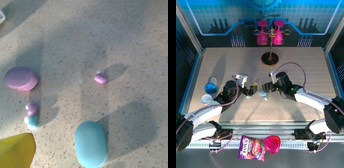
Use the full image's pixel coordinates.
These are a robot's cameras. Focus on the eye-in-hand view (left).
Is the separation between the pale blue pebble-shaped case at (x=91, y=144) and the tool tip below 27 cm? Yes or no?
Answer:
Yes.
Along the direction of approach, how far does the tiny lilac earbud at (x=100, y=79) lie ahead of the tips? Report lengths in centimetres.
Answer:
16.0
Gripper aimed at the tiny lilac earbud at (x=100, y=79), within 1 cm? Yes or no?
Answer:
No.
